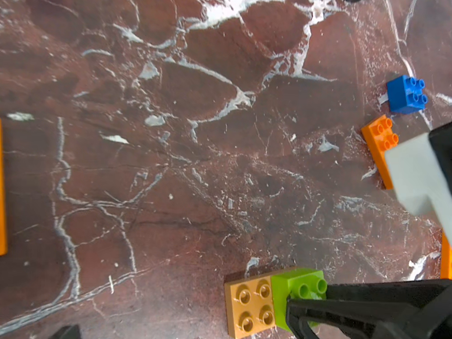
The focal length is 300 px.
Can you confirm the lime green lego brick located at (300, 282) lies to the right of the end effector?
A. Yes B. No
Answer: A
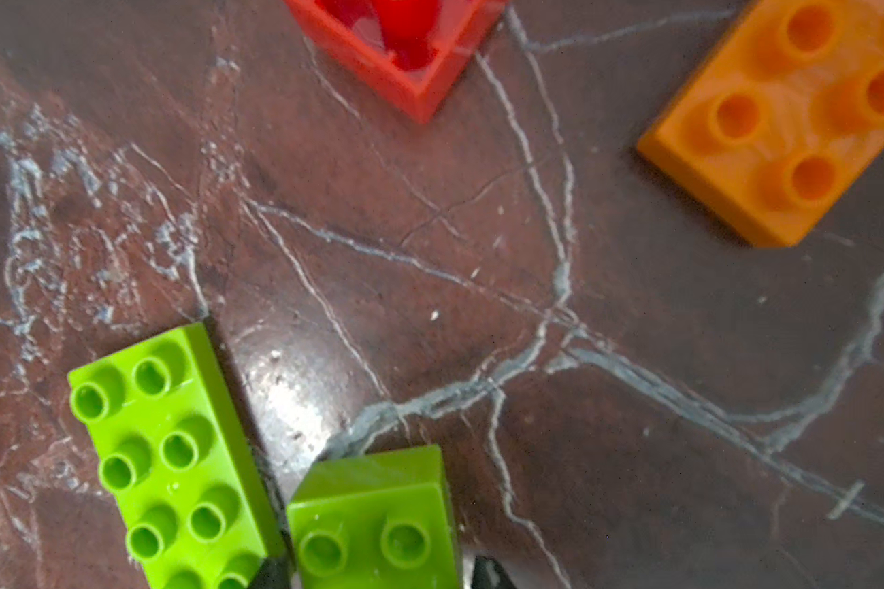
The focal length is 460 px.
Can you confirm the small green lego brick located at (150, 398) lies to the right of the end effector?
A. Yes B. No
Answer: B
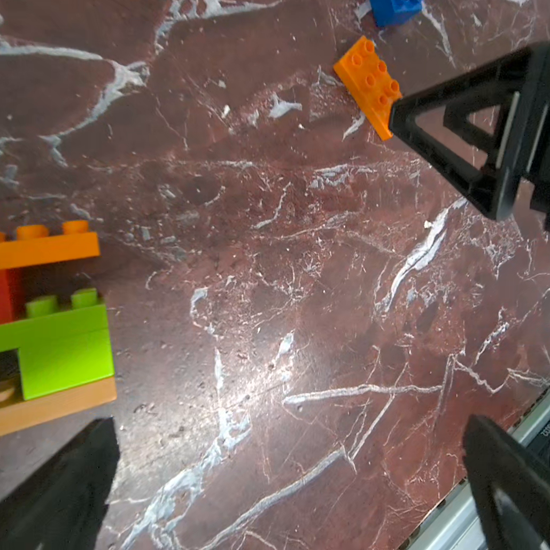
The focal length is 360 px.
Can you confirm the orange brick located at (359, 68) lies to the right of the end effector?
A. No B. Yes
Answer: B
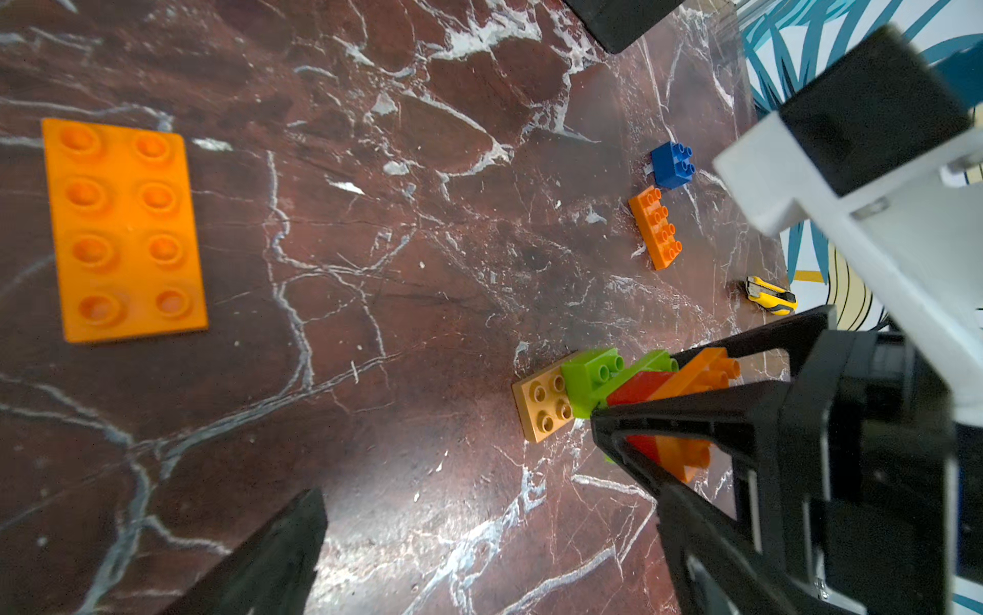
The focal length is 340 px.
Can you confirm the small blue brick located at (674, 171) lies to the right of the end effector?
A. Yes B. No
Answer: A
